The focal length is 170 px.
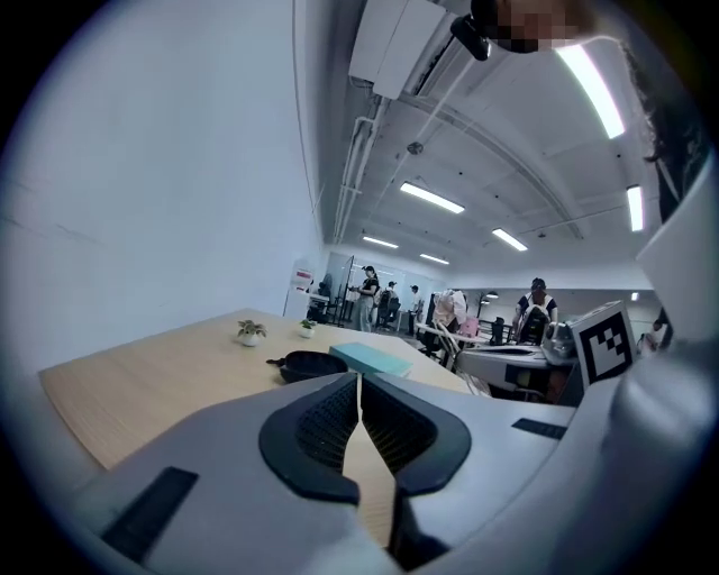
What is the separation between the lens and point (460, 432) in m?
0.048

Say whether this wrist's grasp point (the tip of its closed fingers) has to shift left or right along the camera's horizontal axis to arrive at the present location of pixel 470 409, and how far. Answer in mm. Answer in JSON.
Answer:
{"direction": "right", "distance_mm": 42}

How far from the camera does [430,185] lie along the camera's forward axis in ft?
11.083

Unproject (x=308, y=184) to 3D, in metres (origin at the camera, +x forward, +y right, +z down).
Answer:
(1.911, -0.650, -1.303)

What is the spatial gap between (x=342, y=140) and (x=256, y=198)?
102.93 inches

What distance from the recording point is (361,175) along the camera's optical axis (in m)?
2.422

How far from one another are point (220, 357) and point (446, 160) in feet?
12.817

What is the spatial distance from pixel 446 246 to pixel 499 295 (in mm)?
2493

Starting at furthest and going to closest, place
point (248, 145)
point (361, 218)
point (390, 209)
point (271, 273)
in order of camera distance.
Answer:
1. point (361, 218)
2. point (390, 209)
3. point (271, 273)
4. point (248, 145)

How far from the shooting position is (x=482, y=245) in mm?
5099

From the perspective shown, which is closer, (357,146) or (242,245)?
(242,245)

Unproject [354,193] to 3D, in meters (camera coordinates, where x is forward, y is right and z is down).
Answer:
(2.922, -0.099, -1.746)

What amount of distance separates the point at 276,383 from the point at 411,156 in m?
3.819

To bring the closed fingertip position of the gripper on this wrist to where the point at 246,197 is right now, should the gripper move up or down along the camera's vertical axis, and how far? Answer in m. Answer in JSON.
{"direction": "up", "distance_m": 0.525}

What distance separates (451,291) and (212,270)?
2478 mm

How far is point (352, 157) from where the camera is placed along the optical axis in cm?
202.5

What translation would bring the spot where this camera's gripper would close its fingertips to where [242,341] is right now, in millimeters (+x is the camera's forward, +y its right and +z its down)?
(344, -374, 118)

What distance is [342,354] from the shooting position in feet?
1.760

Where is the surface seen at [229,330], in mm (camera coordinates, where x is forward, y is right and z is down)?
(525, -477, 160)

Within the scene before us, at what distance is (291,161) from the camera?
114.9 centimetres

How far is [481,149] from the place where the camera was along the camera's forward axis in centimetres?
200.0

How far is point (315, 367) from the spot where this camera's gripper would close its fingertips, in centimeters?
39.1

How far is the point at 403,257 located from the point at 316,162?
3943 mm

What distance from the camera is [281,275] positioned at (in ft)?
5.775

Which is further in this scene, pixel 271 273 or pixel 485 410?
pixel 271 273

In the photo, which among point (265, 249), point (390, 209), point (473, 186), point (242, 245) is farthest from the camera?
point (390, 209)
